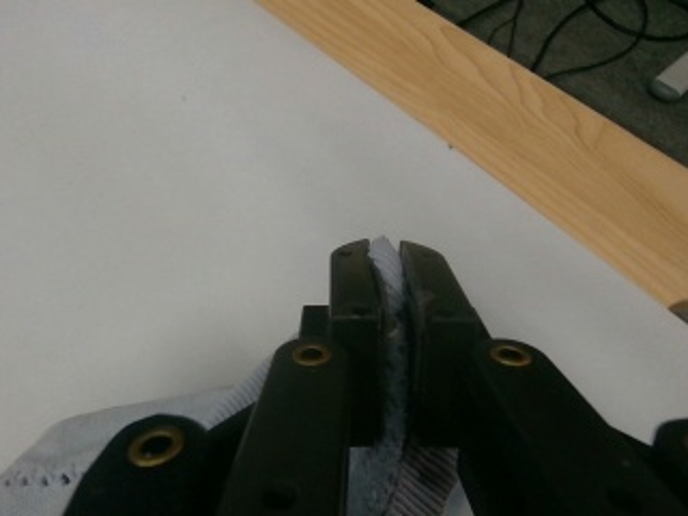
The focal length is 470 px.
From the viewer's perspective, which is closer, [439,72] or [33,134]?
[33,134]

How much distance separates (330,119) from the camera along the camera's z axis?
25.8 cm

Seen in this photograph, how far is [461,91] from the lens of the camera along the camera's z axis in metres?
0.292

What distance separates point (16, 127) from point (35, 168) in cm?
3.5

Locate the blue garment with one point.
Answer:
(390, 323)

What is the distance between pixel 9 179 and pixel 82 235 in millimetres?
59

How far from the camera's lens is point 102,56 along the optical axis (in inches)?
11.18

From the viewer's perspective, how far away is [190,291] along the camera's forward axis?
0.212m

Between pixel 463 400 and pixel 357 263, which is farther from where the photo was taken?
pixel 357 263

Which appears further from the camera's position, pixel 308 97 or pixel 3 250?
pixel 308 97

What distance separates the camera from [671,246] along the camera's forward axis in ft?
0.791

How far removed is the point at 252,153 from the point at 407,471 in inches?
7.75

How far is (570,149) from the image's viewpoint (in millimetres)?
271

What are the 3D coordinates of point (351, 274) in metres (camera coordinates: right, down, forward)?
(0.002, 0.003, 0.096)

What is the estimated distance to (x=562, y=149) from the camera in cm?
27.1

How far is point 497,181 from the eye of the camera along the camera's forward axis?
0.238 meters

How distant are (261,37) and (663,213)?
9.92 inches

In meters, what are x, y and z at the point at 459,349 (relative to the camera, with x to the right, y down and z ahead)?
(0.019, 0.015, 0.079)
